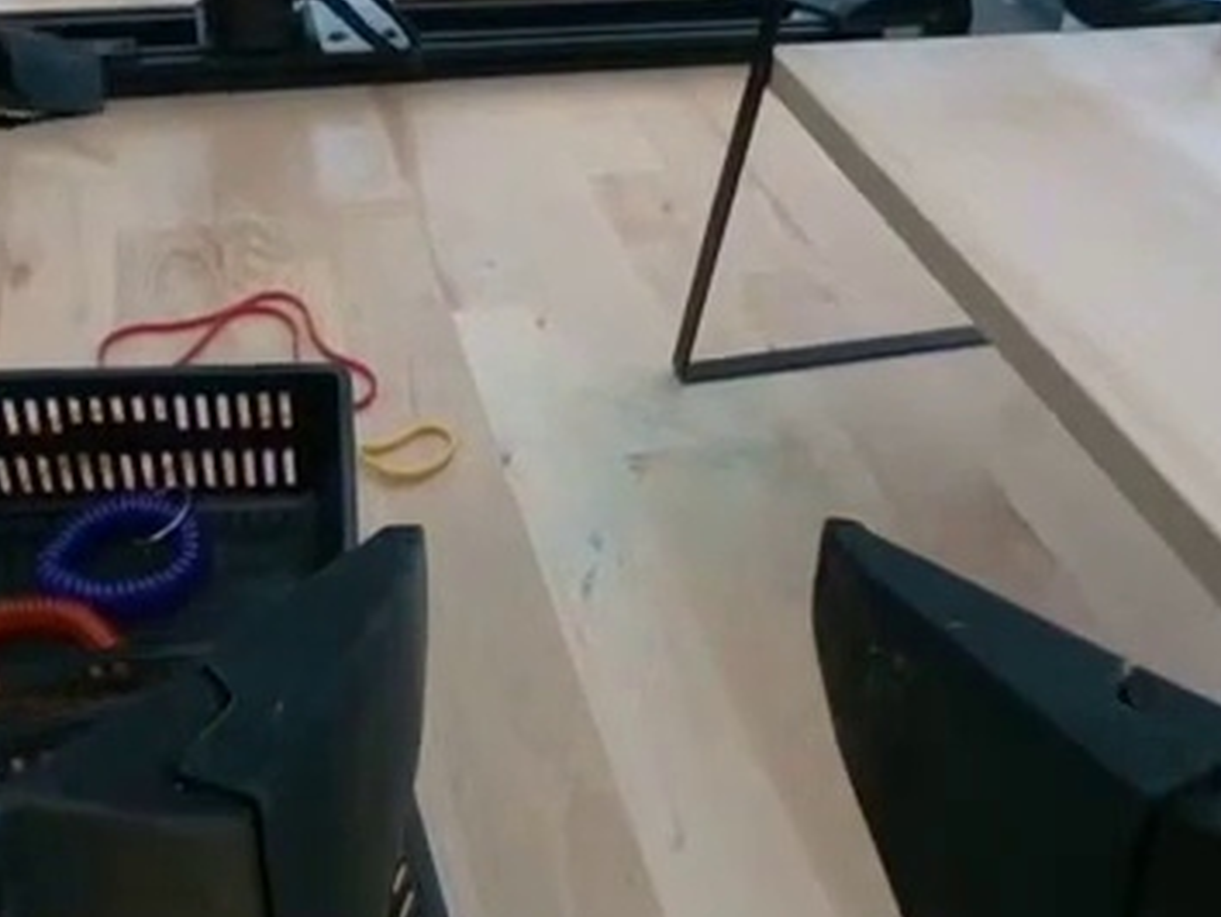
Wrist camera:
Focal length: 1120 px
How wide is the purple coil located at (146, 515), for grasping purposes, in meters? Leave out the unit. 0.052
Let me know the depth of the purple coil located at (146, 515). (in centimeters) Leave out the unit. 37.8
